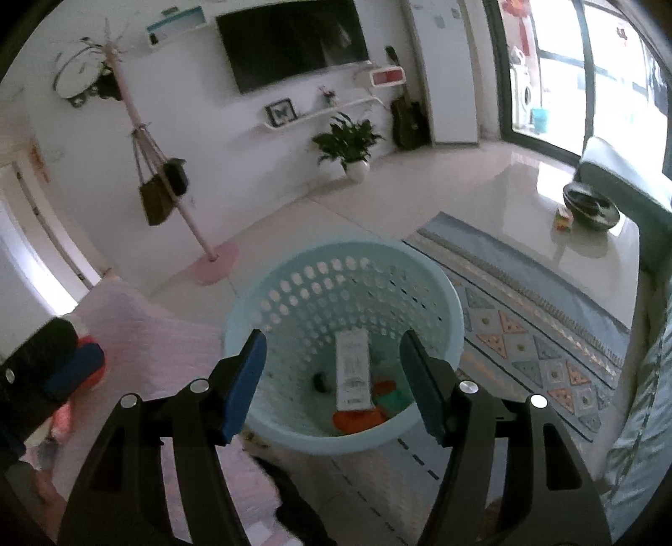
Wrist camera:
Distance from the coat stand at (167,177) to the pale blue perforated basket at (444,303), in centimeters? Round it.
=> That's roughly 141 cm.
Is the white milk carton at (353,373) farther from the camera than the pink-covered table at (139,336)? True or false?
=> True.
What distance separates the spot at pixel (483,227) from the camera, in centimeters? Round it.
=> Roughly 66 cm.
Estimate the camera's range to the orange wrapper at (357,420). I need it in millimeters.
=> The depth is 353 mm.
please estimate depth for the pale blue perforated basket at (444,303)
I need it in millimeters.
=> It's about 244 mm away.
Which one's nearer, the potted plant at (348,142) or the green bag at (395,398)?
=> The green bag, by the look of it.
